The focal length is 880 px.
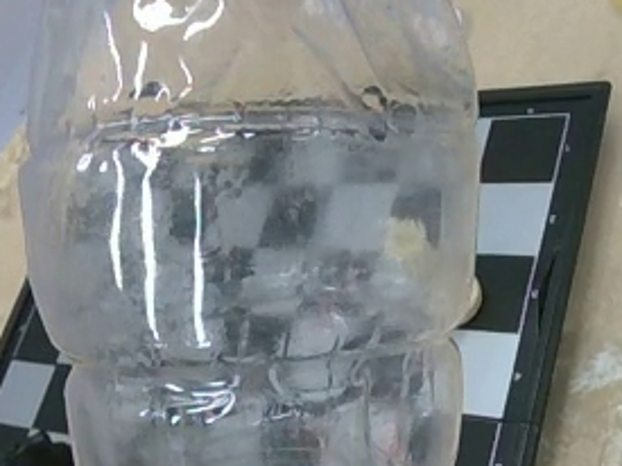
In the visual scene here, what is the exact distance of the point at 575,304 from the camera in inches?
14.31

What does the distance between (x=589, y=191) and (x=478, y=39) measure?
133 mm

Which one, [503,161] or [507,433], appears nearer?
[507,433]

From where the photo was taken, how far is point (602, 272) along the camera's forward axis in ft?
1.20

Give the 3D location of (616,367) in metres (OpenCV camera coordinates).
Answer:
(0.120, 0.053, 0.341)

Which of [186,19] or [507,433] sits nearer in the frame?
[186,19]

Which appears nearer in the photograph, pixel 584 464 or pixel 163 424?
pixel 163 424

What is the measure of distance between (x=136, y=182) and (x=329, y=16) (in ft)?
0.09

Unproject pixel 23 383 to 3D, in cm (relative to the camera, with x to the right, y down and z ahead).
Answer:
(-15.5, 8.1, 47.1)

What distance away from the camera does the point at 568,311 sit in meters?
0.36

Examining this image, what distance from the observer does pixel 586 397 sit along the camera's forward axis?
34.1 cm

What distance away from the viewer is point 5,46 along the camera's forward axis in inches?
26.00

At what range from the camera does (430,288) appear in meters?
0.10

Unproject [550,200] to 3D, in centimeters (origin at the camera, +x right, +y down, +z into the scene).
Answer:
(10.0, -1.3, 37.2)

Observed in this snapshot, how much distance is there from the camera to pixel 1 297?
554 mm

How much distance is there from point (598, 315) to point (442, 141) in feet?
0.92

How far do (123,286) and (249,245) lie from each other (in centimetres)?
1.4

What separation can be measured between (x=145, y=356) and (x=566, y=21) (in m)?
0.40

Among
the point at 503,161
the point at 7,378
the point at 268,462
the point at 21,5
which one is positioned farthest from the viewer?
the point at 21,5

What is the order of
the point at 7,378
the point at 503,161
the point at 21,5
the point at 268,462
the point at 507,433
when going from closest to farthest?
1. the point at 268,462
2. the point at 507,433
3. the point at 503,161
4. the point at 7,378
5. the point at 21,5

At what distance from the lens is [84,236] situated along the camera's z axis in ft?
0.31

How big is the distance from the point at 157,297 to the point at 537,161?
0.32 metres

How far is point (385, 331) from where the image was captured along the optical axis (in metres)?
0.10
